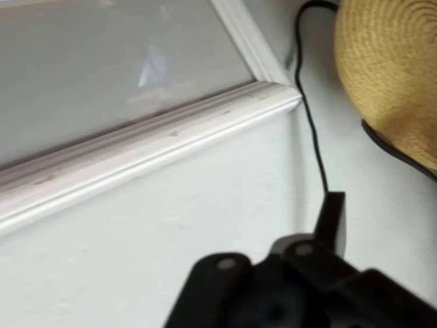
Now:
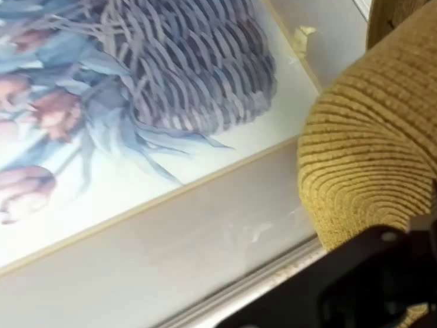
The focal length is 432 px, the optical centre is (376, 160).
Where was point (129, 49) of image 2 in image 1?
out of view
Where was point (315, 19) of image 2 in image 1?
out of view
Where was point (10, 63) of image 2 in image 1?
out of view
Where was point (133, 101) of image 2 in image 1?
out of view
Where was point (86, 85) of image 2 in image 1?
out of view
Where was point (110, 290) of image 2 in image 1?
out of view
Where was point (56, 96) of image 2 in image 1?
out of view
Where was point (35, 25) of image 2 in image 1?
out of view
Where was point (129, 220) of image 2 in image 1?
out of view
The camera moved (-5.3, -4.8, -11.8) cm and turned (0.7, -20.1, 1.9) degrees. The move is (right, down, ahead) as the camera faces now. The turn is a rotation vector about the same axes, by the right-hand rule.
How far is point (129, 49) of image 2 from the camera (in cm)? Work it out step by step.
Same point in image 1: out of view, so can't triangulate
Depth by eye ≈ 41.9 cm
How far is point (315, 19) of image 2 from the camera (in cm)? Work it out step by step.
Same point in image 1: out of view, so can't triangulate
Depth by eye ≈ 49.4 cm
